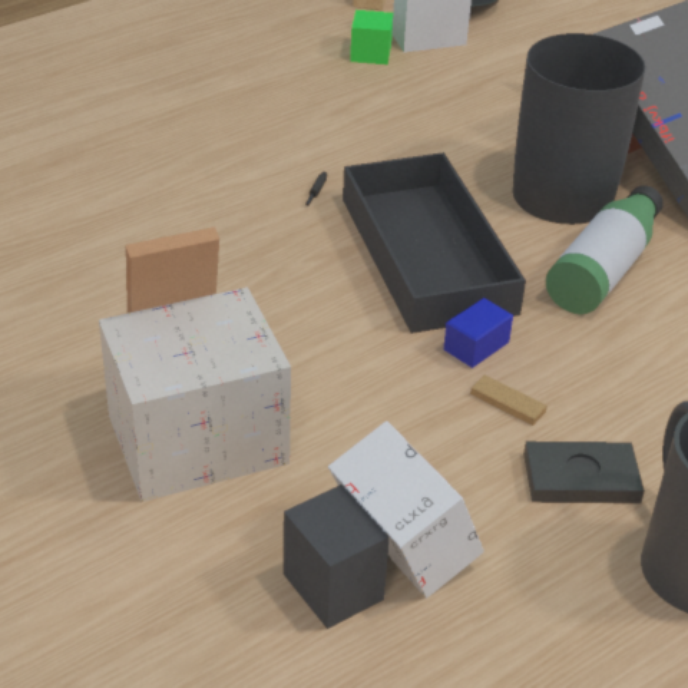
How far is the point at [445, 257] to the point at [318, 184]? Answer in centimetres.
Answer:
14.5 cm
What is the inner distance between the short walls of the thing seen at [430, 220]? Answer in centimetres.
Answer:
18.4 cm
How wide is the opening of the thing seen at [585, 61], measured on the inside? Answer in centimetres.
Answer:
9.6 cm
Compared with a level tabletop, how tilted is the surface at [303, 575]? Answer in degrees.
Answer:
90°
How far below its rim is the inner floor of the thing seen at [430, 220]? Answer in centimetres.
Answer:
3.3 cm
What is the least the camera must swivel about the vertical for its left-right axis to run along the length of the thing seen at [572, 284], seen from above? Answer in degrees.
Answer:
58°
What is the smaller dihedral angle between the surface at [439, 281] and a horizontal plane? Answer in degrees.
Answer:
0°
